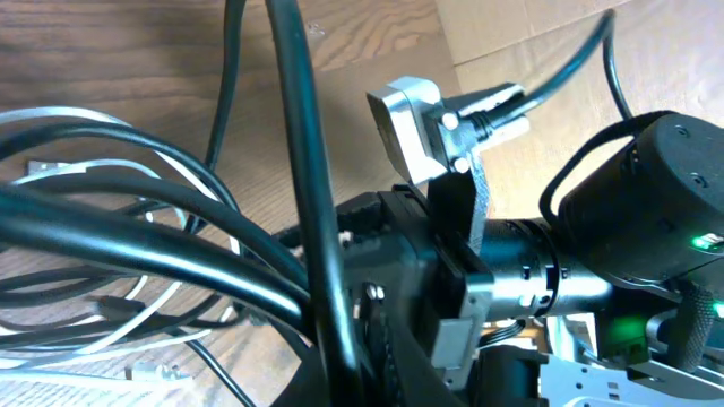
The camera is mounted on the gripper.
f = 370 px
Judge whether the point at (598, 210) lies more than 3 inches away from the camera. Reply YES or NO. YES
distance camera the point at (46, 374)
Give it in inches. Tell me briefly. The point at (46, 374) sits about 7.3 inches away.
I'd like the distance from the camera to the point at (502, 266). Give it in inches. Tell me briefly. Roughly 6.9 inches from the viewpoint.
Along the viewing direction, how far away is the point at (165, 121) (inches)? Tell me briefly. That's 10.7 inches.
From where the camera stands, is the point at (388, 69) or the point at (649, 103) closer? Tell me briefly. Going with the point at (388, 69).
